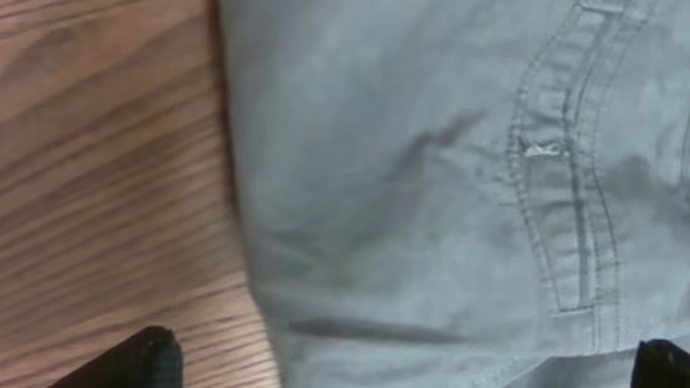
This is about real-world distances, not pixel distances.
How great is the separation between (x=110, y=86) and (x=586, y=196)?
7.77 inches

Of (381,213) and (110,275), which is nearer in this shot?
(381,213)

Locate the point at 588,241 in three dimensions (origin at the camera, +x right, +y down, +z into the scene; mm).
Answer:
(100, 20, 241)

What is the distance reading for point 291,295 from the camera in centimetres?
24.7

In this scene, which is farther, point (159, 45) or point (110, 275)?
point (110, 275)

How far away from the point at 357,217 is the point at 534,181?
2.95 inches

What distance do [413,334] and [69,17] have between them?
17.9cm

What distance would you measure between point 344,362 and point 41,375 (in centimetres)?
13.5

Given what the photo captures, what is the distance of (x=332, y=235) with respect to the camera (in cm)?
24.5

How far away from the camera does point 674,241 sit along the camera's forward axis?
24.4 centimetres

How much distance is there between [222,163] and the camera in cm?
26.1

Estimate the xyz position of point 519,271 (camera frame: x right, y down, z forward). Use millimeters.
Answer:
(70, 31, 241)

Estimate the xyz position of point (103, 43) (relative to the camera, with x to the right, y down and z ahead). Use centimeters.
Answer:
(-9.2, -5.8, 23.9)

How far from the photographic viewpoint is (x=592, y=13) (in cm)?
23.8

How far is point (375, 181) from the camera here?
0.243 meters

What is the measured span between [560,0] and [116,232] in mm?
207

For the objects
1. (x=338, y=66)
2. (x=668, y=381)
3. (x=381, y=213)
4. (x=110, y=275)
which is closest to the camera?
(x=668, y=381)

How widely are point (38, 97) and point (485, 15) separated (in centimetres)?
17.6

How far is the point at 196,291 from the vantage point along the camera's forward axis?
278 millimetres

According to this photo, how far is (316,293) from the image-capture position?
0.245 m

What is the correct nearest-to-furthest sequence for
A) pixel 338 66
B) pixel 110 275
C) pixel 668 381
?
pixel 668 381 < pixel 338 66 < pixel 110 275

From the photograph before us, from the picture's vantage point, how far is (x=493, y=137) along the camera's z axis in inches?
9.69

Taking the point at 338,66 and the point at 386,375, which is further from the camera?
the point at 386,375
